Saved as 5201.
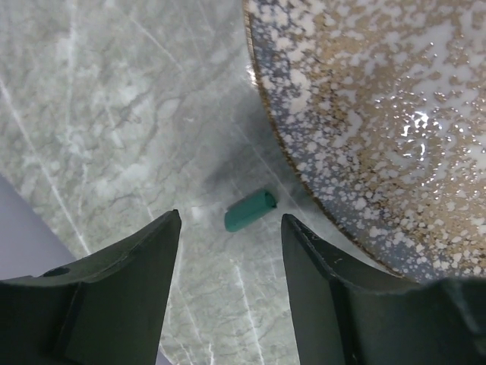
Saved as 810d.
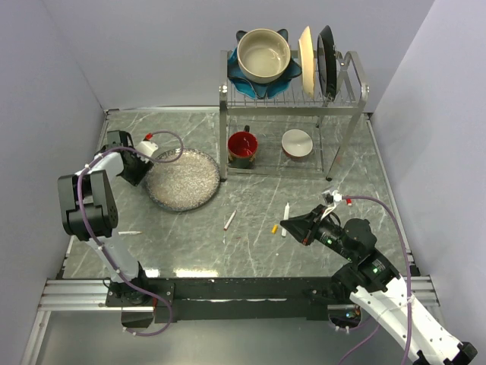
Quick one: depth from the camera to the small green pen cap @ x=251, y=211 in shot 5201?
6.4in
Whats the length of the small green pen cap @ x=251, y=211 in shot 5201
1.3in
